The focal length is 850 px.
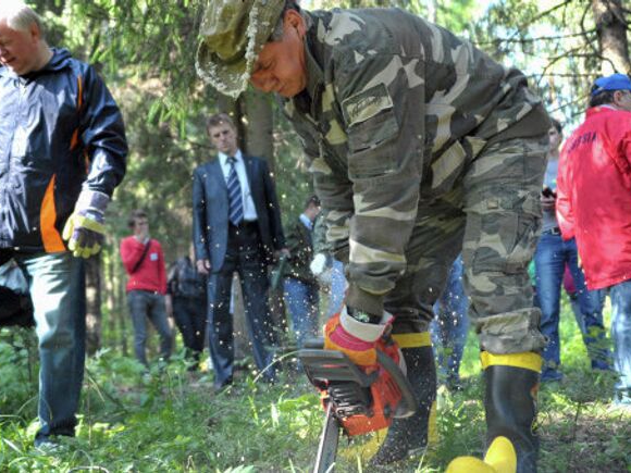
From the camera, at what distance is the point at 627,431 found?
3.79 metres

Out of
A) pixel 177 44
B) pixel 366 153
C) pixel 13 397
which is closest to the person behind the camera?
pixel 366 153

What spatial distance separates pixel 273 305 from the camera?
293 inches

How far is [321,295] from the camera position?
7.46m

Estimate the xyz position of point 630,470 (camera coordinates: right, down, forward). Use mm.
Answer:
(1182, 878, 3187)

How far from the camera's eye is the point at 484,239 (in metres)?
2.95

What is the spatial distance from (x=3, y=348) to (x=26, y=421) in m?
1.55

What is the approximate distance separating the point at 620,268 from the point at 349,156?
267 cm

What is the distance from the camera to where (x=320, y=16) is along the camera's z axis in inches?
114

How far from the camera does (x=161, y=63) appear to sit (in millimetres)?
6811

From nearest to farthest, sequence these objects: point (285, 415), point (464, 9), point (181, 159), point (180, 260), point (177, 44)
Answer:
point (285, 415) < point (177, 44) < point (180, 260) < point (181, 159) < point (464, 9)

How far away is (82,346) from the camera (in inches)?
161

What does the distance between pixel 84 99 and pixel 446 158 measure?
6.51 ft

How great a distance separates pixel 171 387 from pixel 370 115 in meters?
2.90

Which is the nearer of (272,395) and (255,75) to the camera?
(255,75)

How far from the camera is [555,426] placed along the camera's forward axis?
4.04 metres

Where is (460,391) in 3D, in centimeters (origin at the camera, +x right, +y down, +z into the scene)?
(81, 87, 473)

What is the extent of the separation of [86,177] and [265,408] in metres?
1.51

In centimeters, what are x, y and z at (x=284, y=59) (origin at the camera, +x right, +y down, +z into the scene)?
(-10, -58, 280)

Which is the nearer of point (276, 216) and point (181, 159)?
point (276, 216)

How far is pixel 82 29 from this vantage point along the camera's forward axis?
24.7 ft

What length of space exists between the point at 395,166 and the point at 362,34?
45cm

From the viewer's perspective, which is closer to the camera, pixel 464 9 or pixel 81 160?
pixel 81 160
